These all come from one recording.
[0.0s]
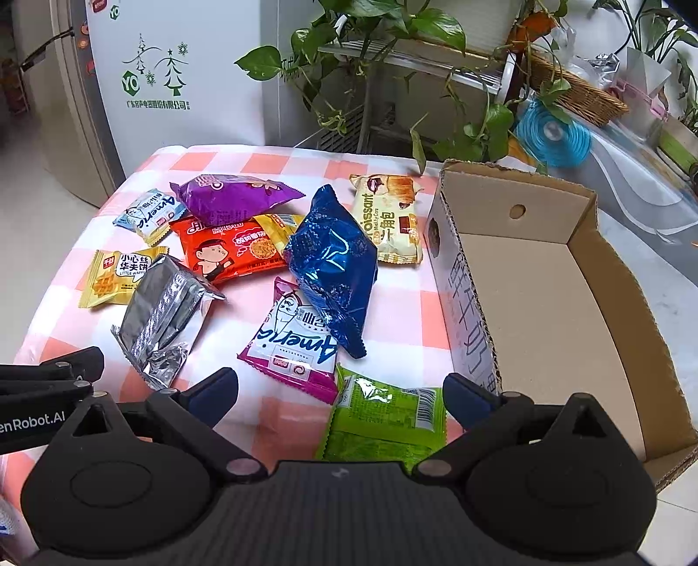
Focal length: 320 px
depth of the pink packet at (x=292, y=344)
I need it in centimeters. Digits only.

21.3

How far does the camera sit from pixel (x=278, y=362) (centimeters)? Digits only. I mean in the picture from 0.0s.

20.8

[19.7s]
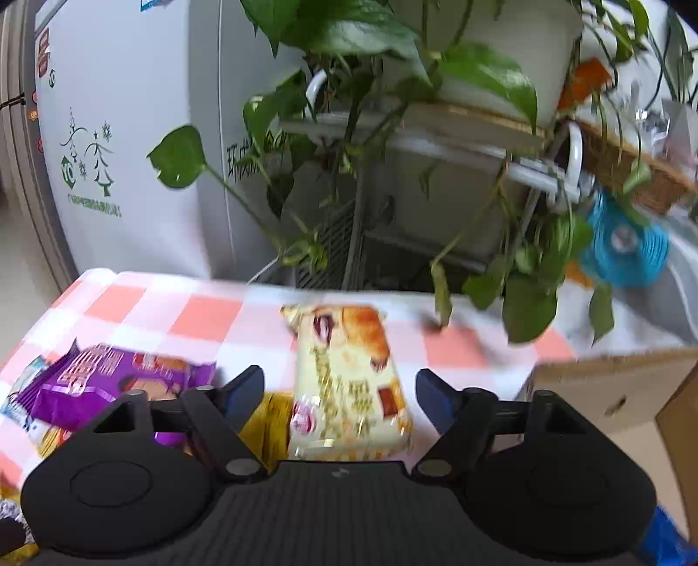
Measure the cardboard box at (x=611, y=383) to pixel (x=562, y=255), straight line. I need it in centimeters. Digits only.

9.4

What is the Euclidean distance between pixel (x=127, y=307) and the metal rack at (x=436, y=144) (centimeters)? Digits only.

30.0

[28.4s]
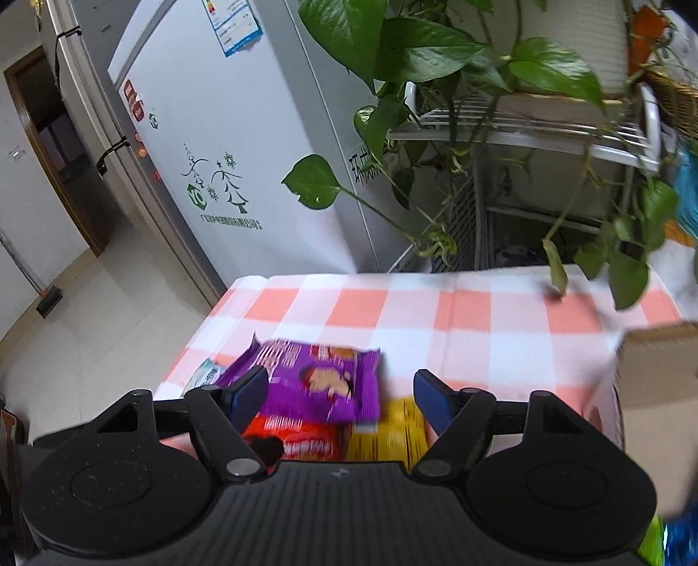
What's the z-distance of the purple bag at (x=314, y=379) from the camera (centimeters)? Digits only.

20.5

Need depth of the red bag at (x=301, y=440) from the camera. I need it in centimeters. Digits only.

19.9

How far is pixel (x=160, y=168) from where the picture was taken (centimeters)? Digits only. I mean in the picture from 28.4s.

56.5

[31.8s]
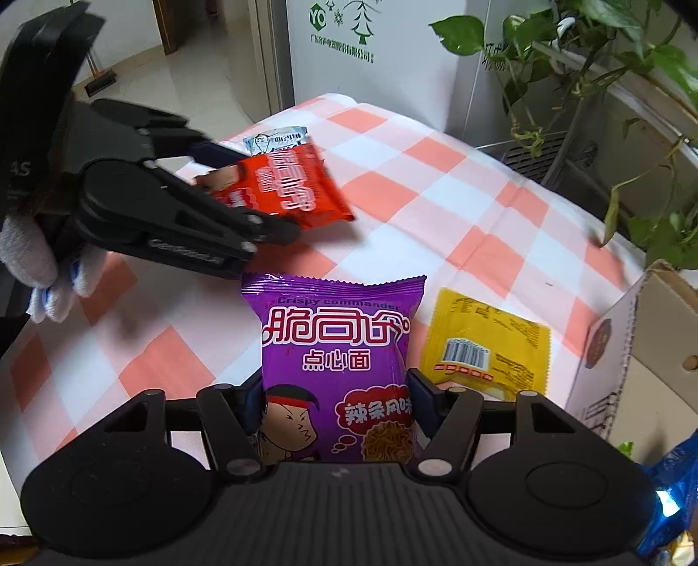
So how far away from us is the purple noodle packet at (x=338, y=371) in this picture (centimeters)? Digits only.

11.7

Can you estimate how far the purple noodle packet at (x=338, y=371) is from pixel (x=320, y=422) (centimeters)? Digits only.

2.0

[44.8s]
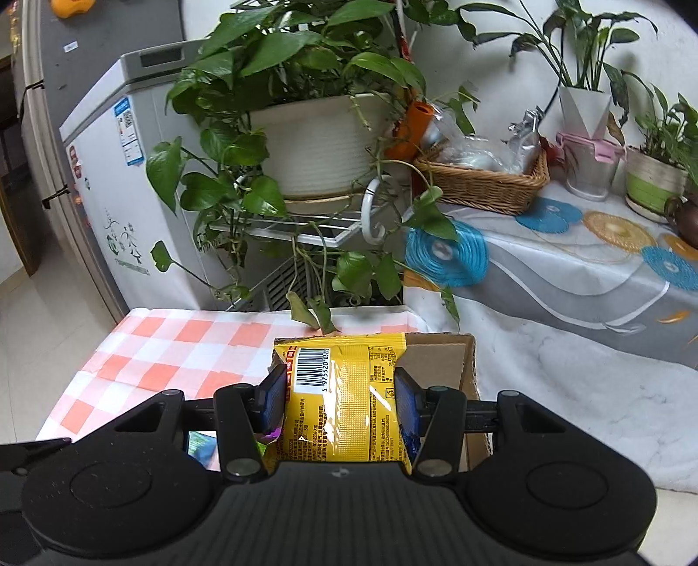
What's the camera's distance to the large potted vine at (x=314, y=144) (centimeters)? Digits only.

33.5

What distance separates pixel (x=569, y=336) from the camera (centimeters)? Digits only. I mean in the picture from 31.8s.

19.6

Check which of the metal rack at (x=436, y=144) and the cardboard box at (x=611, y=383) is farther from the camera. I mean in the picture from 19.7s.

metal rack

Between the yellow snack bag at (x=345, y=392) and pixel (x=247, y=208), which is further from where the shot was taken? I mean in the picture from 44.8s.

pixel (x=247, y=208)

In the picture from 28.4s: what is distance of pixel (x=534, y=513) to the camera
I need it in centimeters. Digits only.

3.9

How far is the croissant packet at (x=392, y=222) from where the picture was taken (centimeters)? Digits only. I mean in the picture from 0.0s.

26.8

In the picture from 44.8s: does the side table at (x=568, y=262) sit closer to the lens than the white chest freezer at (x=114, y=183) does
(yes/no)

yes

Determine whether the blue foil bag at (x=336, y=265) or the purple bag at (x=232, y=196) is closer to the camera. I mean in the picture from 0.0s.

blue foil bag

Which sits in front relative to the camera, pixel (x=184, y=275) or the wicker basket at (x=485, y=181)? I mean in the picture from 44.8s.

wicker basket at (x=485, y=181)

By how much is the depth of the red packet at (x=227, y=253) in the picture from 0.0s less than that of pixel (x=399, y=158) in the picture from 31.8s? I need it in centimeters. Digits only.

6.0

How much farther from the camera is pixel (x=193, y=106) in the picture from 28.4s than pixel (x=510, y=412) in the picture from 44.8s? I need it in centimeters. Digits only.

25.9

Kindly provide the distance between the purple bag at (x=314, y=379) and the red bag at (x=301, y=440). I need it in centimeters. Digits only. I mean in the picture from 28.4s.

4.3

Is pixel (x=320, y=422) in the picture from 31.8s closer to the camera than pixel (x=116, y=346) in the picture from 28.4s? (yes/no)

yes

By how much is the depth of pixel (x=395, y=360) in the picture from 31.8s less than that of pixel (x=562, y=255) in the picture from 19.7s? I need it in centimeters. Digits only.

6.0

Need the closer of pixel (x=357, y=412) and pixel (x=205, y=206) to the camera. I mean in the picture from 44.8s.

pixel (x=357, y=412)

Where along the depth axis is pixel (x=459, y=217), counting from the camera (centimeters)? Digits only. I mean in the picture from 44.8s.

37.7

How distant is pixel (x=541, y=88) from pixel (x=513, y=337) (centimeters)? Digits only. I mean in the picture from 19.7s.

19.2

